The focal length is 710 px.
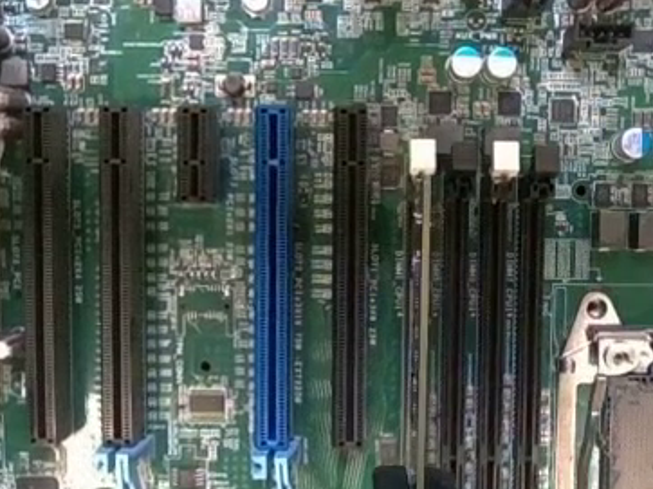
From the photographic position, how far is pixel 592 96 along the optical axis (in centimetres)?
19.1

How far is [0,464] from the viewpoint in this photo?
0.20m

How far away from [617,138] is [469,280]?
0.06 meters

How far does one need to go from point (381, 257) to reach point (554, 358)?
55 millimetres

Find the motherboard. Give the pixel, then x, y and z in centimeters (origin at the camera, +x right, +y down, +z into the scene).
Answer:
[215,47], at (-3.0, -5.3, 19.6)

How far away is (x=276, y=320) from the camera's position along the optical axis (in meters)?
0.19

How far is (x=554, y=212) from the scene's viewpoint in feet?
0.63

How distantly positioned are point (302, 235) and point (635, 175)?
93mm

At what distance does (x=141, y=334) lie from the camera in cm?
19.5

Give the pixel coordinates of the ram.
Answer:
(419, 354)

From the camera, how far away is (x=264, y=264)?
0.19 metres

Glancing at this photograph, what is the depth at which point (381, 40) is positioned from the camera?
0.19 metres

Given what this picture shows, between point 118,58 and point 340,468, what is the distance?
0.419 feet

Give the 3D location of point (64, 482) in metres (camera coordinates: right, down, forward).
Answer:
(-0.073, 0.067, 0.199)

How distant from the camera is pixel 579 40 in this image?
0.18 meters

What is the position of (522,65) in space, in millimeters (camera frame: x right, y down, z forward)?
(53, -48, 192)
